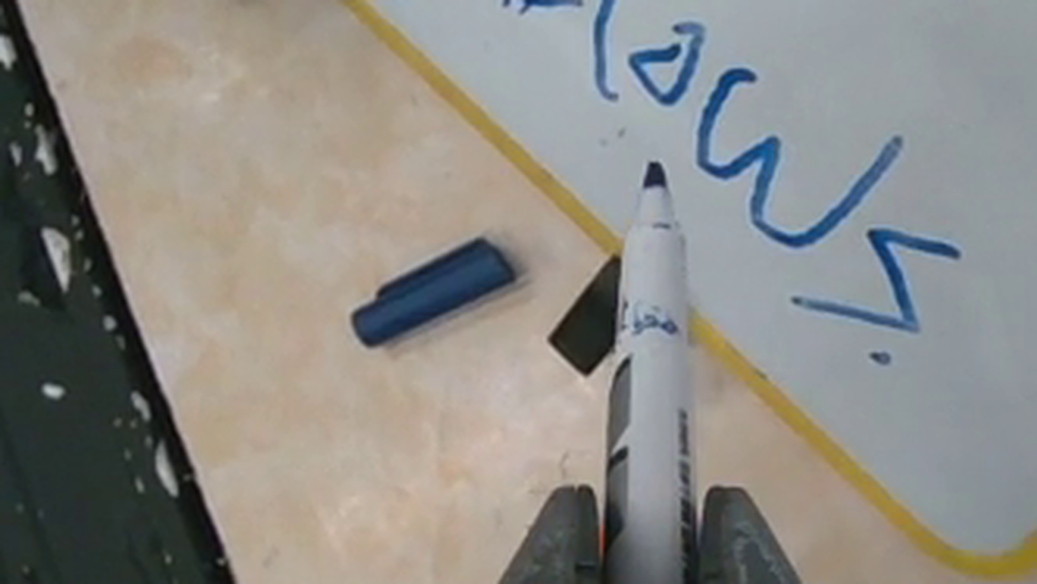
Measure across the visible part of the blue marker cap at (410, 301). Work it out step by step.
Actual size ≈ 4.2 cm
Edges: (353, 331), (504, 255)
Apparent size = sqrt((504 - 353)^2 + (331 - 255)^2) = 169 px
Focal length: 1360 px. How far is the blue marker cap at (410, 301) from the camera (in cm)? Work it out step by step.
Depth = focal length * actual size / apparent size = 1360 * 4.2 / 169 = 33.8 cm
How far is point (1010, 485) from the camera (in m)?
0.261
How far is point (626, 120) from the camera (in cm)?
27.7
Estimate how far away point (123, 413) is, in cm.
35.4
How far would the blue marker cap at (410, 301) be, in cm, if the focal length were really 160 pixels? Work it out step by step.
Depth = focal length * actual size / apparent size = 160 * 4.2 / 169 = 4.0 cm
